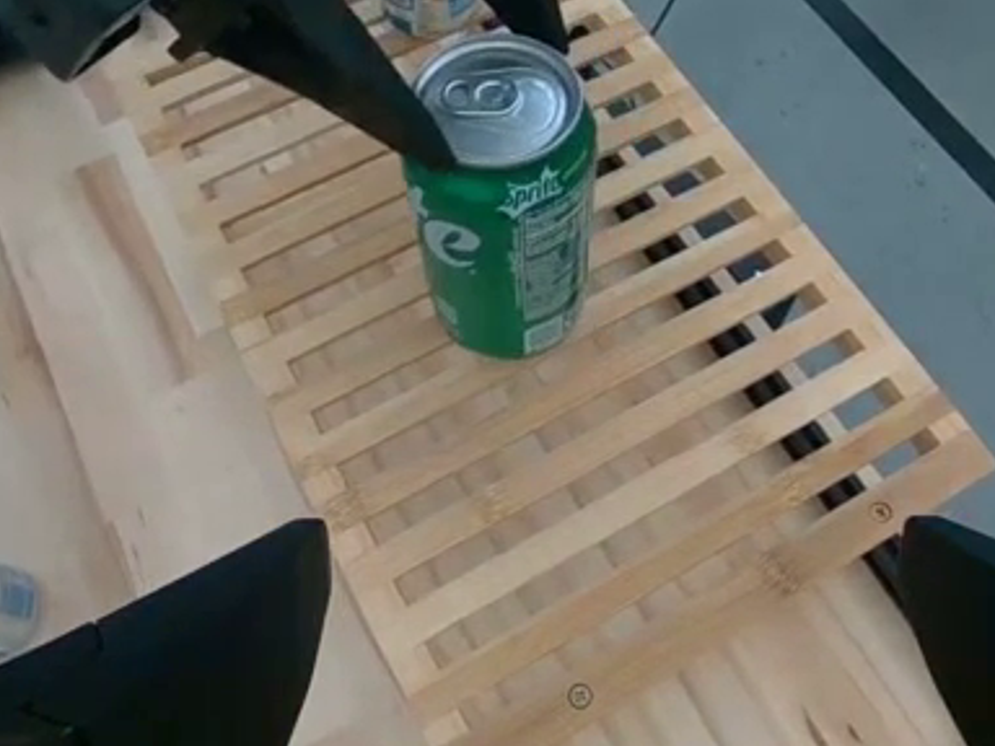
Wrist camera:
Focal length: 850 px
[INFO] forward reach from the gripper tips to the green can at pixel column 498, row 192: 174 mm
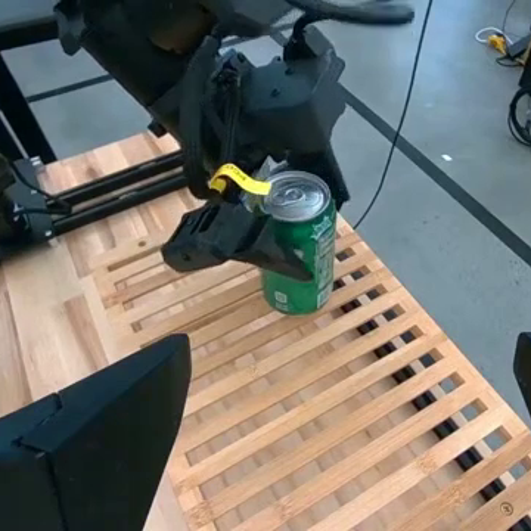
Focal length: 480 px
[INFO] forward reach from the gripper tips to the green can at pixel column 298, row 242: 245 mm
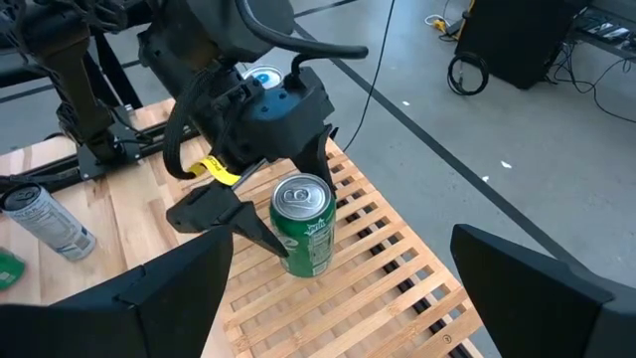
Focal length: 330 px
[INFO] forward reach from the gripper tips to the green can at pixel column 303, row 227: 165 mm
